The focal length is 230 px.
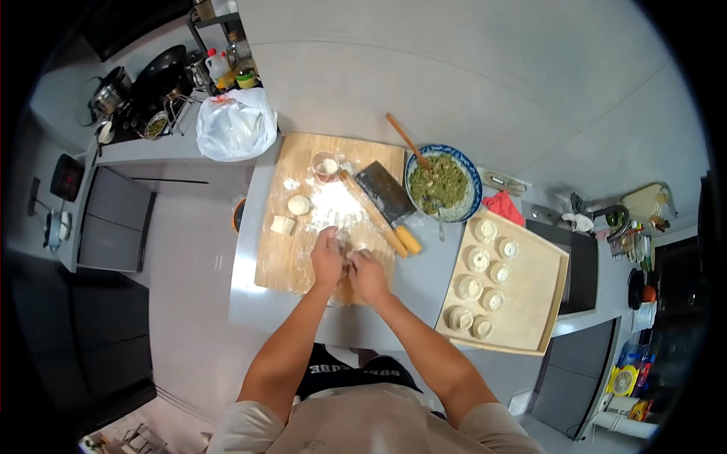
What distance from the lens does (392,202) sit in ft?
2.010

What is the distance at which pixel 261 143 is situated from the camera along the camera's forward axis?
21.55 inches

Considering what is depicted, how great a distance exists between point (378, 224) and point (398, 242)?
6.9cm

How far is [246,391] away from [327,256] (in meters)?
0.323

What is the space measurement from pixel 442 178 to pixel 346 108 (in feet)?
1.149

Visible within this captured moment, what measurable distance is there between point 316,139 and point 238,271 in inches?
17.34

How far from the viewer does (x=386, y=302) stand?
0.466m

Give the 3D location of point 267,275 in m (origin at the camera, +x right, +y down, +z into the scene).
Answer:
(-0.250, 0.120, 0.566)

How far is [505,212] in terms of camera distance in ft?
2.160

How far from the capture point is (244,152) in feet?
1.741

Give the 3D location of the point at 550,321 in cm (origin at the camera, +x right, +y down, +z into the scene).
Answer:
(71.0, 34.9, 61.2)

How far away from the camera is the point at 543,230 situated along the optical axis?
1.001m

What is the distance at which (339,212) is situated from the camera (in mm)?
607

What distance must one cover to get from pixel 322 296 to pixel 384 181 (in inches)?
13.71

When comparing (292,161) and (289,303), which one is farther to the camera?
(292,161)

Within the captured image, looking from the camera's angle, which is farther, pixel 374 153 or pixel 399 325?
pixel 374 153

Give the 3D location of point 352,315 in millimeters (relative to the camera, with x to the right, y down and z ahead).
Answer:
(-29, 234, 597)

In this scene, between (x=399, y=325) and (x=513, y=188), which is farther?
(x=513, y=188)

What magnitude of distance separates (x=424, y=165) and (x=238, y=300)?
2.109 feet

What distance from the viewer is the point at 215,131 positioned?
571 millimetres

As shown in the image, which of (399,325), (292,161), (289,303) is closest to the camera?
(399,325)

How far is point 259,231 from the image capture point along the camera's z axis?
0.592 m

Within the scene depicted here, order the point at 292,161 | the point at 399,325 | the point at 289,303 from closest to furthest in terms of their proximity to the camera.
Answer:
the point at 399,325, the point at 289,303, the point at 292,161
